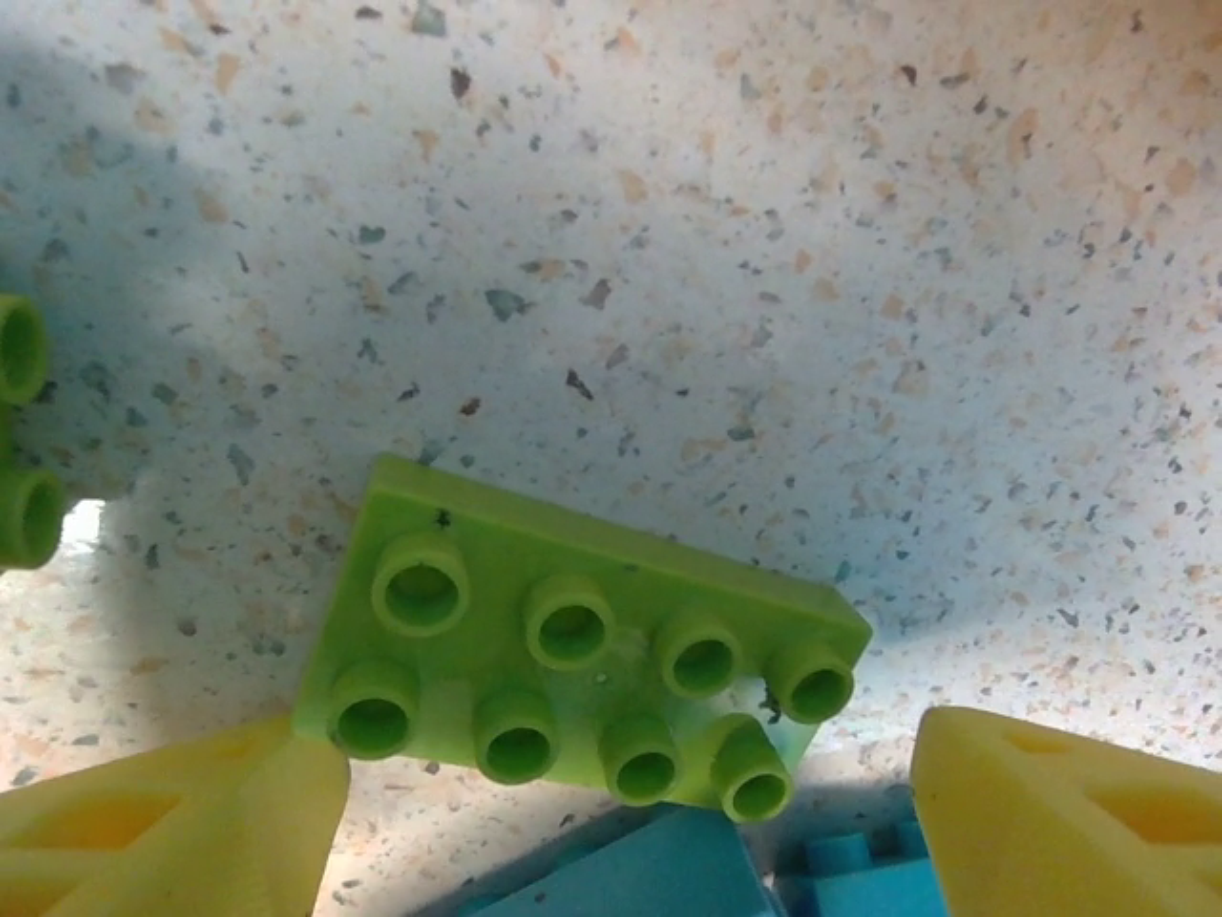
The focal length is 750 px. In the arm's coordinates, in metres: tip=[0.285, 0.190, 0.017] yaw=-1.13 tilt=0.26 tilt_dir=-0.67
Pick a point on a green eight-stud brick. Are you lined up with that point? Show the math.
Green eight-stud brick: pixel (573, 660)
Spot straight below the gripper: (624, 743)
Error right in the image ≈ -0.007 m
Error up in the image ≈ 0.015 m
Image right, in the arm's axes = (cos(yaw), sin(yaw)) = (cos(-1.13), sin(-1.13)) = (0.427, -0.904)
Image up, in the arm's axes = (-sin(yaw), cos(yaw)) = (0.904, 0.427)
Move = error right × image right + error up × image up = -0.007 × (0.427, -0.904) + 0.015 × (0.904, 0.427) = (0.011, 0.013) m
Goal = tip + move = (0.285, 0.190) + (0.011, 0.013) = (0.296, 0.203) m
Length of the move = √(0.011² + 0.013²) = 0.017 m
Lined up (within 0.02 m)? 0.017 < 0.02, so yes
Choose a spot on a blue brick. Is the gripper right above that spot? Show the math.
Blue brick: pixel (669, 879)
Spot straight below the gripper: (624, 743)
Error right in the image ≈ 0.004 m
Error up in the image ≈ -0.019 m
Image right, in the arm's axes = (cos(yaw), sin(yaw)) = (cos(-1.13), sin(-1.13)) = (0.427, -0.904)
Image up, in the arm's axes = (-sin(yaw), cos(yaw)) = (0.904, 0.427)
Move = error right × image right + error up × image up = 0.004 × (0.427, -0.904) + (-0.019) × (0.904, 0.427) = (-0.015, -0.012) m
Goal = tip + move = (0.285, 0.190) + (-0.015, -0.012) = (0.270, 0.178) m
Length of the move = √((-0.015)² + (-0.012)²) = 0.019 m
Lined up (within 0.02 m)? 0.019 < 0.02, so yes
